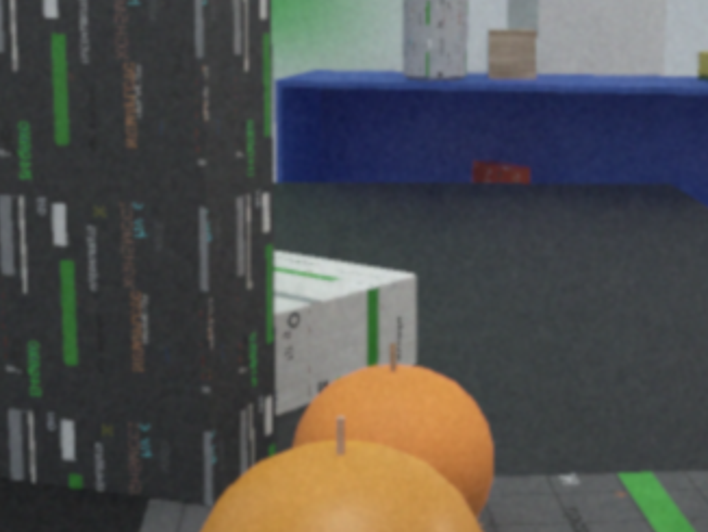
### Estimate how far the box located at (55, 233) lies from the point at (298, 342) in the physical scene. [centimeters]
15.3 cm

### Does the point at (35, 18) sit beyond the 23 cm mark from the camera? Write 1 for yes and 0 for no.
1

### How far does the box located at (55, 233) lie from the point of view of this shot? [centimeters]
51.4 cm

### Depth estimate for the point at (298, 342), please. [centimeters]
62.8 cm

### depth of the point at (676, 183)
[centimeters]
168.3 cm

### Let me check the distance from the point at (55, 385) to the point at (268, 328). [centimeters]
8.9 cm

